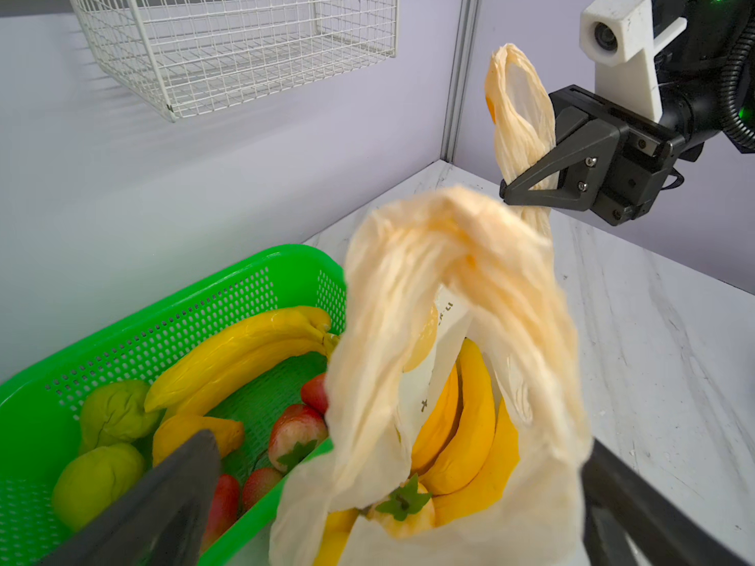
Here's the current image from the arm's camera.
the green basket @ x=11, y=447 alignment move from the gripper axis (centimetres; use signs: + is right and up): [-35, -20]
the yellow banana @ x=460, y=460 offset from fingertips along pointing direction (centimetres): 11
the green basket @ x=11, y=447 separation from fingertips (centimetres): 43
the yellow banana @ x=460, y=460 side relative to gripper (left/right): right
